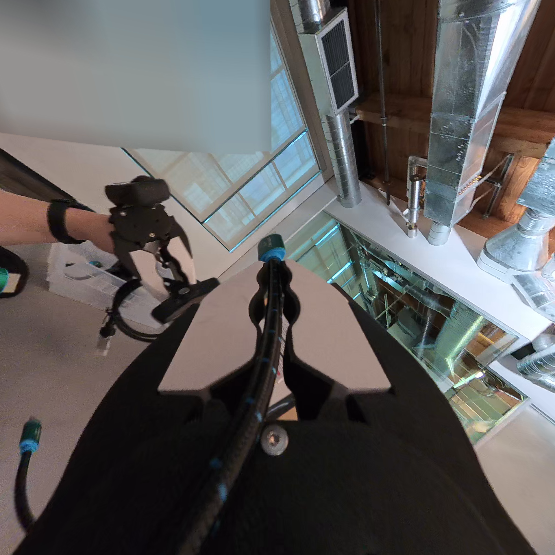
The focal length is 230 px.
Q1. Which is the more faraway one, the spot at pixel (333,391) or the spot at pixel (550,405)?
A1. spot at pixel (550,405)

Q2. So how far away from us is the spot at pixel (480,279) in this picture in centimeters?
A2. 250

Q3. Please tell me the depth of the spot at pixel (499,173) as seen from the camera. (Unit: centimeters)
A3. 233

Q4. How much distance separates the camera from the spot at pixel (488,325) in centimeters?
A4. 336

Q5. Tell me the distance from the viewpoint to the spot at pixel (464,143). (Unit: centimeters)
A5. 170

Q6. If I'm looking through this camera, how far away is the spot at pixel (186,193) in centimeters?
A6. 302

